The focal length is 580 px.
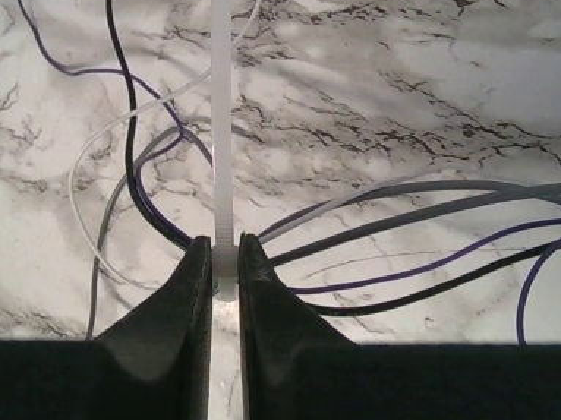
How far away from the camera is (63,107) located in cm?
29.2

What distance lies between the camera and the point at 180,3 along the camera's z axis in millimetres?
252

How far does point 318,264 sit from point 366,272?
0.066ft

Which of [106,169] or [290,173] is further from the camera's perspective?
[106,169]

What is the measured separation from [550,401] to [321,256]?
0.200m

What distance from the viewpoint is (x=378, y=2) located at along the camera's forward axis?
212 mm

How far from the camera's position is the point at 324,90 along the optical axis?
0.225m

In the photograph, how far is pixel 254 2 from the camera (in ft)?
0.774

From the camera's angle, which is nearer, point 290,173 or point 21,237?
point 290,173

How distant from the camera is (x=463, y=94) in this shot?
20.2cm

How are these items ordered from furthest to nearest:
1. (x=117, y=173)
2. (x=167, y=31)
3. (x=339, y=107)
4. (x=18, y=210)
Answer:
(x=18, y=210) > (x=117, y=173) > (x=167, y=31) > (x=339, y=107)

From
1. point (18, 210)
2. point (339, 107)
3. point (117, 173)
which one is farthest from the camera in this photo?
point (18, 210)

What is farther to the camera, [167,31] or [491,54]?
[167,31]

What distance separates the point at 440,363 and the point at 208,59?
23.0 cm

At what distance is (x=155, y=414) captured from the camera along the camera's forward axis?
0.047 metres

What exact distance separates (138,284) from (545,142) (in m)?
0.187

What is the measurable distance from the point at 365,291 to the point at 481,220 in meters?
0.051

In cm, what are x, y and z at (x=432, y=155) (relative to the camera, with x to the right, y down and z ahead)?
(5.4, -2.0, 21.0)

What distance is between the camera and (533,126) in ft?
0.636

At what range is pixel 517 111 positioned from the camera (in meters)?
0.195

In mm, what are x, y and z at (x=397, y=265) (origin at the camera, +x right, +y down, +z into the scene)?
(43, 20, 219)

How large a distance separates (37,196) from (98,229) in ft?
0.160

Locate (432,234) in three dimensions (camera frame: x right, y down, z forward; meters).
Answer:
(0.054, 0.009, 0.213)
